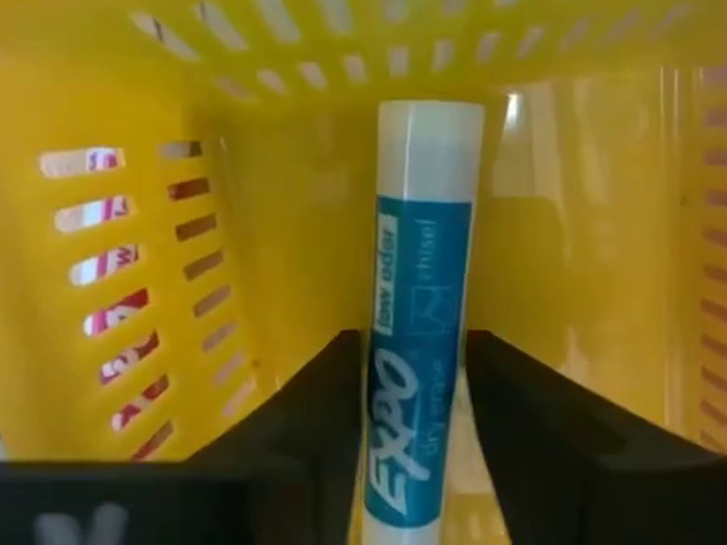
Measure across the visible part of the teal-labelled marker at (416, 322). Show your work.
Real span ≈ 1.5 cm
Opposite edges: (374, 321), (462, 325)
Span in the image = sqrt((462 - 374)^2 + (325 - 321)^2) = 88 px
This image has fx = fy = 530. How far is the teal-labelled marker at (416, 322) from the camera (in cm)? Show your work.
Depth = focal length * real span / span in the image = 530 * 1.5 / 88 = 9.0 cm
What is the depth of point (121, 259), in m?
0.076
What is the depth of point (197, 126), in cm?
9.7
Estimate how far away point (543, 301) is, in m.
0.107
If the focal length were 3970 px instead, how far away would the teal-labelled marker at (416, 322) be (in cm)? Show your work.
Depth = focal length * real span / span in the image = 3970 * 1.5 / 88 = 67.7 cm
